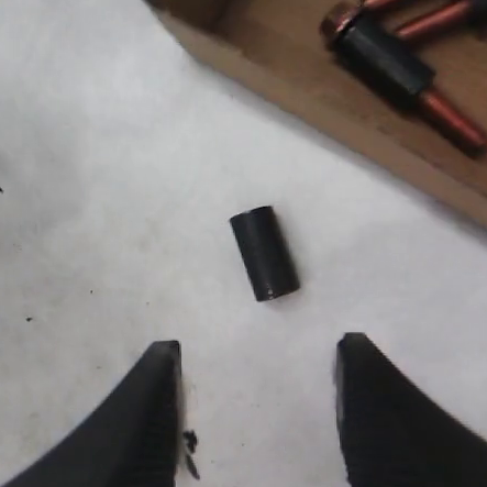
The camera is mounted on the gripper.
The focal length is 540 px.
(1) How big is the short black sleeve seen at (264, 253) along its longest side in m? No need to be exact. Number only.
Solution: 0.03
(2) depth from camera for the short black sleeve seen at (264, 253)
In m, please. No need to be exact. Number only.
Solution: 0.20
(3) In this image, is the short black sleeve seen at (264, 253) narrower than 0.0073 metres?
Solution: no
